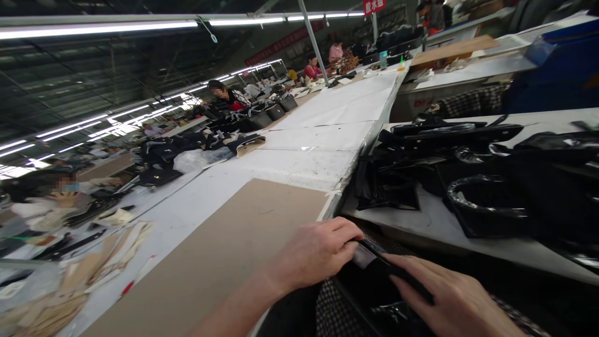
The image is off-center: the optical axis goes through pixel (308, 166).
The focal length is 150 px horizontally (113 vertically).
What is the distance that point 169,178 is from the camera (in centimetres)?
109.7

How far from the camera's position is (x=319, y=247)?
177 mm

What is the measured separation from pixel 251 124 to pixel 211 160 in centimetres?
61.7

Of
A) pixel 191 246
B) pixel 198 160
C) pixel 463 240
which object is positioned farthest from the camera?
pixel 198 160

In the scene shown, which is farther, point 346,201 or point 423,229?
point 346,201

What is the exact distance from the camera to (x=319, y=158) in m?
0.69

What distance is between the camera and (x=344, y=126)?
0.88 meters

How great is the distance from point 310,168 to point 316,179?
11.5 centimetres

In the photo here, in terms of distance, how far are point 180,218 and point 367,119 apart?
115.5 centimetres

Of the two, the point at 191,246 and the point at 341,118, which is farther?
the point at 341,118

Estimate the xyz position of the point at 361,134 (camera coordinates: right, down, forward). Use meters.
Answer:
(0.261, -0.207, 0.718)

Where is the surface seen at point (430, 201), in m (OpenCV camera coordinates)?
(0.399, 0.153, 0.477)

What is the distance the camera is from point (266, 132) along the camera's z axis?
1.24 meters

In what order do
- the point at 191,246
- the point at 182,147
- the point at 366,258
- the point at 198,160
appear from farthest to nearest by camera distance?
the point at 182,147 → the point at 198,160 → the point at 191,246 → the point at 366,258

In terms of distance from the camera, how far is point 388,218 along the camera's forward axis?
0.47m

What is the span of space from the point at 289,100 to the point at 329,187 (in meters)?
1.59

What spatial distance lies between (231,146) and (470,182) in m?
1.18

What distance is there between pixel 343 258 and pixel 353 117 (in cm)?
98.4

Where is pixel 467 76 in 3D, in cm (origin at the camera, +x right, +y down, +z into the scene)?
(125.9, -94.3, 115.2)

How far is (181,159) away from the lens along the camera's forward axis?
957 millimetres

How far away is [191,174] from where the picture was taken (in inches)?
40.11

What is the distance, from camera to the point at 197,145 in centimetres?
117.4
